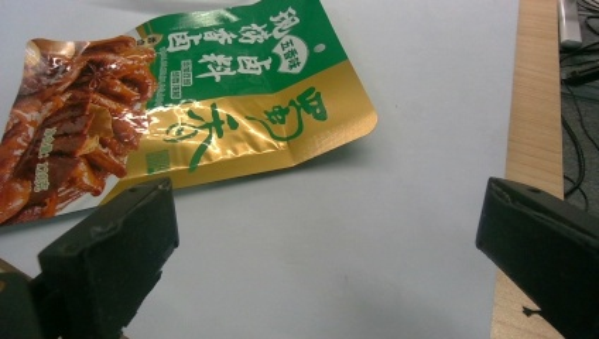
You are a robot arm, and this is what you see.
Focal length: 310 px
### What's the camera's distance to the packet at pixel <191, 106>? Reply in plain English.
Seen from the camera, the packet at pixel <191, 106> lies at a depth of 7.7 inches.

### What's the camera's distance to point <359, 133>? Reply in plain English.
Seen from the camera, point <359, 133> lies at a depth of 6.6 inches.

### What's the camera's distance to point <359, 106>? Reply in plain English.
Seen from the camera, point <359, 106> lies at a depth of 7.0 inches.

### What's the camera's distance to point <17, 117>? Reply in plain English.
Seen from the camera, point <17, 117> lies at a depth of 8.1 inches.

